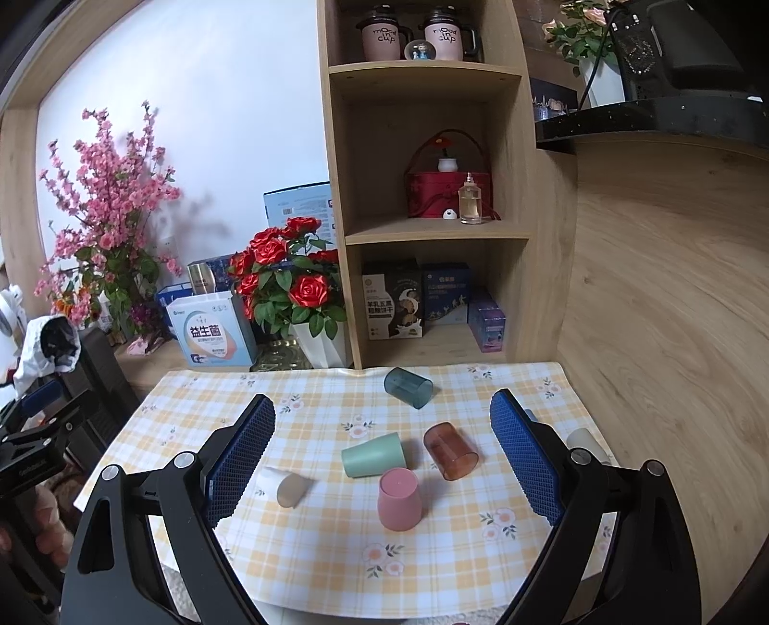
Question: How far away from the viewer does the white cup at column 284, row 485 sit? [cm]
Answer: 41.1

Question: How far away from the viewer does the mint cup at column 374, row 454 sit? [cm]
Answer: 46.4

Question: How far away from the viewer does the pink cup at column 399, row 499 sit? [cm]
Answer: 34.0

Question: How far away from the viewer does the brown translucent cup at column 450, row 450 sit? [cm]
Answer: 44.9

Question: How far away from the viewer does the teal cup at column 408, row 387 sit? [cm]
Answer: 62.0

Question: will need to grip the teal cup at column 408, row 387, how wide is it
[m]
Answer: 0.068

